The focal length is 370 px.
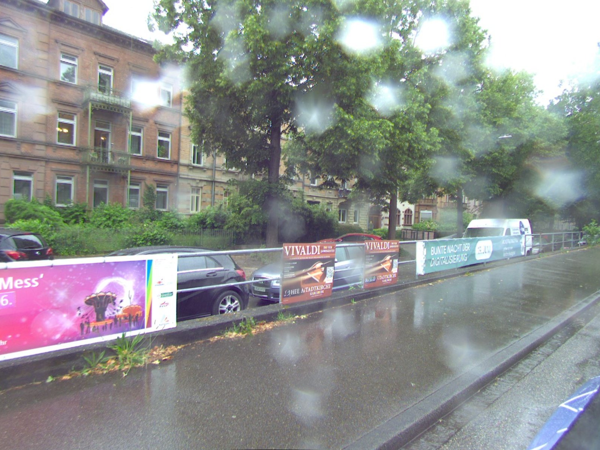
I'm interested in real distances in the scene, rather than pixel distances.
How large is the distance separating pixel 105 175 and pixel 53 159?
3013 mm

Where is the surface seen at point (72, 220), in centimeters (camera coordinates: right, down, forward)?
(-1218, -22, 1916)

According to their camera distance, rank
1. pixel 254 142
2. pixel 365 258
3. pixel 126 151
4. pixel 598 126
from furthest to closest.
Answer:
pixel 598 126 → pixel 126 151 → pixel 254 142 → pixel 365 258

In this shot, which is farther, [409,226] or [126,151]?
[409,226]

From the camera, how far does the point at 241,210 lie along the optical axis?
2369 centimetres

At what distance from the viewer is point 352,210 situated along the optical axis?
140ft

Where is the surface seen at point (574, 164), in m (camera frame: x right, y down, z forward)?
(29.14, -6.27, 41.85)

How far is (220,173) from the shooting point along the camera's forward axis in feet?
96.8

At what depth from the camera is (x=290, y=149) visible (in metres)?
25.0

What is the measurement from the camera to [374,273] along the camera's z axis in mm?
6895

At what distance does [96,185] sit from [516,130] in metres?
29.4

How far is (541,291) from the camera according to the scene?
7.73 metres

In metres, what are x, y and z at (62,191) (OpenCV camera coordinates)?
(-14.82, -2.01, 22.15)

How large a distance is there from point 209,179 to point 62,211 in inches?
418

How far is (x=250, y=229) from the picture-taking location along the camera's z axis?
22.8 meters

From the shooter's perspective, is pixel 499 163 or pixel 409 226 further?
pixel 409 226

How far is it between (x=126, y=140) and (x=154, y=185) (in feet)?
11.1

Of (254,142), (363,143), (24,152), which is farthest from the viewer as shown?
(24,152)

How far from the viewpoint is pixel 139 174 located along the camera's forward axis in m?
24.8

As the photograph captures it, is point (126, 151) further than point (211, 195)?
No

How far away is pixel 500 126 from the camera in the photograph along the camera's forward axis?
28573mm

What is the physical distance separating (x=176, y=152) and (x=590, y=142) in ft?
113

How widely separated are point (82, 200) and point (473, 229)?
22.9 meters
